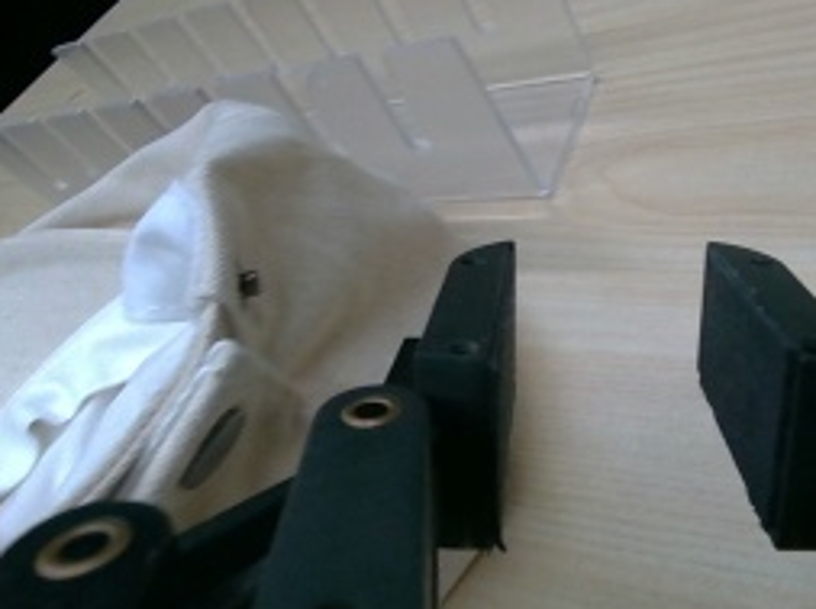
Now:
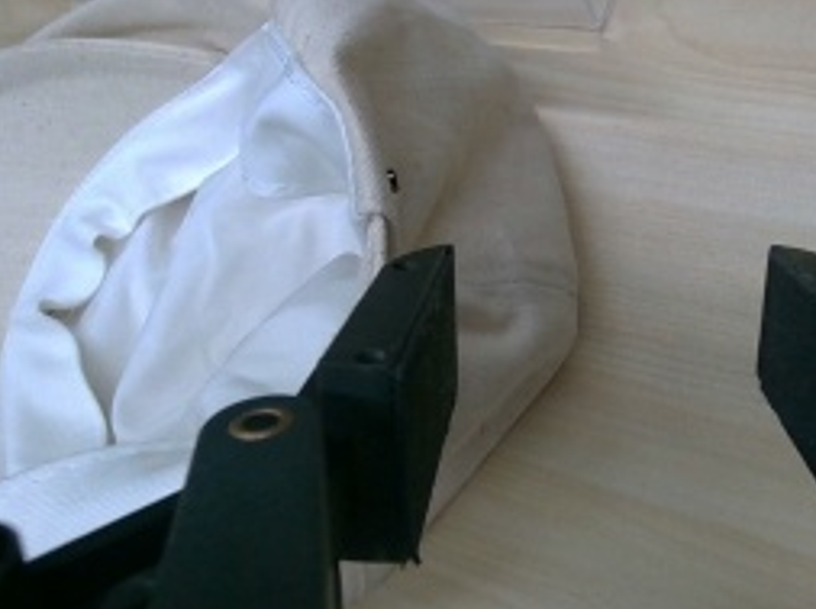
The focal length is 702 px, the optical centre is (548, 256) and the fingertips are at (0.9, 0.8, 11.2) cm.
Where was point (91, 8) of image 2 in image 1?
[76, 201]
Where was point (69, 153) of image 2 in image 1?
[31, 340]
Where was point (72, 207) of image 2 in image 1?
[20, 394]
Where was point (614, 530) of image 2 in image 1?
out of view
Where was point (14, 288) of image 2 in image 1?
out of view
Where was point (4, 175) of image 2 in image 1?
out of view
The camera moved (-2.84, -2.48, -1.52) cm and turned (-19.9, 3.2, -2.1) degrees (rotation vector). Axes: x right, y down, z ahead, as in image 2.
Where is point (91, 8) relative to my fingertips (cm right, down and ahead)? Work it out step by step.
Same point in image 1: (76, 201)
Lens distortion: small
Without the rotation = (76, 201) rotated by (19.9, -3.2, 2.1) degrees = (-29, -92)
Parallax in x = -29 - 91 = -120 px
Pixels from centre = -29 - 548 = -577 px
Depth = (focal length · move right - pixels from centre · move ahead) / parallax = (702 · (-2.84) - (-577) · (-1.52)) / (-120) = (-1993.68 - 877.04) / (-120) = -2870.72 / (-120) = 23.9 cm
Right of the camera ≈ -15.7 cm
Down from the camera ≈ -8.6 cm
From the fingertips = (right, down, depth) - fingertips = (-15.7, -8.6, 23.9) - (0.9, 0.8, 11.2) = (-16.6, -9.4, 12.7) cm
Between the fingers? no
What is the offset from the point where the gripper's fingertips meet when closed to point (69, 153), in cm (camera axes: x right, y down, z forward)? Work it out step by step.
Same point in image 1: (31, 340)
Lens distortion: small
Without the rotation = (31, 340) rotated by (19.9, -3.2, 2.1) degrees = (-45, 70)
Parallax in x = -45 - 69 = -114 px
Pixels from centre = -45 - 548 = -593 px
Depth = (focal length · move right - pixels from centre · move ahead) / parallax = (702 · (-2.84) - (-593) · (-1.52)) / (-114) = (-1993.68 - 901.36) / (-114) = -2895.04 / (-114) = 25.4 cm
Right of the camera ≈ -17.5 cm
Down from the camera ≈ -3.8 cm
From the fingertips = (right, down, depth) - fingertips = (-17.5, -3.8, 25.4) - (0.9, 0.8, 11.2) = (-18.4, -4.6, 14.2) cm
Between the fingers? no
